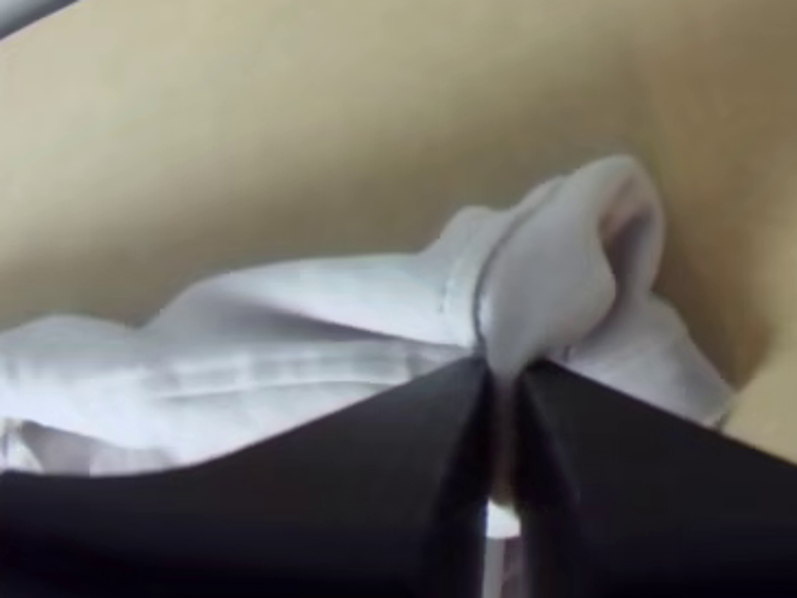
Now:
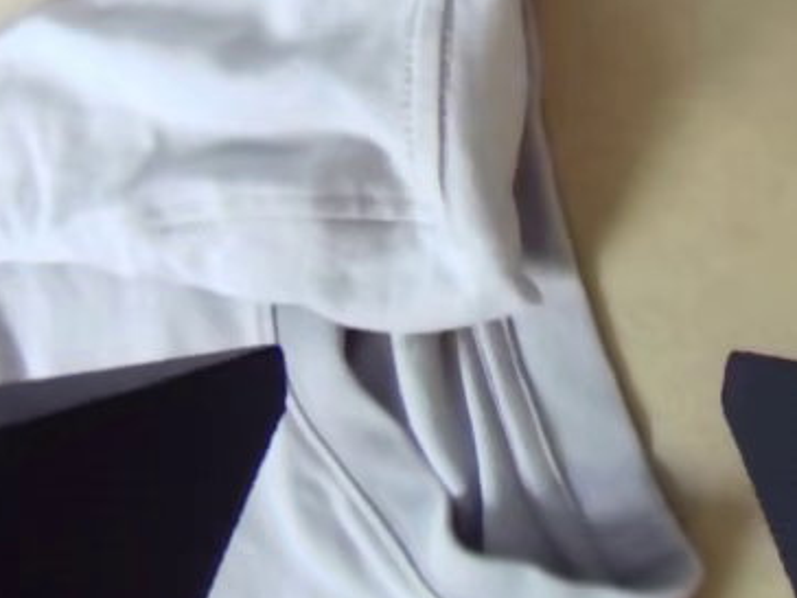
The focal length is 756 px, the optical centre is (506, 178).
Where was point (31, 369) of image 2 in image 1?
out of view
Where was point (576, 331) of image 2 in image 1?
out of view
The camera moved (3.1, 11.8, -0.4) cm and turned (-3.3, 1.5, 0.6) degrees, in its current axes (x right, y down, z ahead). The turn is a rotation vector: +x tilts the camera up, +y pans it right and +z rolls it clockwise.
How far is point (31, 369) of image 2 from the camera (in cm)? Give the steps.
In image 1: out of view, so can't triangulate
Depth by eye ≈ 21.6 cm
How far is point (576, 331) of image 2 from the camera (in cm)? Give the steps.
In image 1: out of view, so can't triangulate
Depth by eye ≈ 16.2 cm
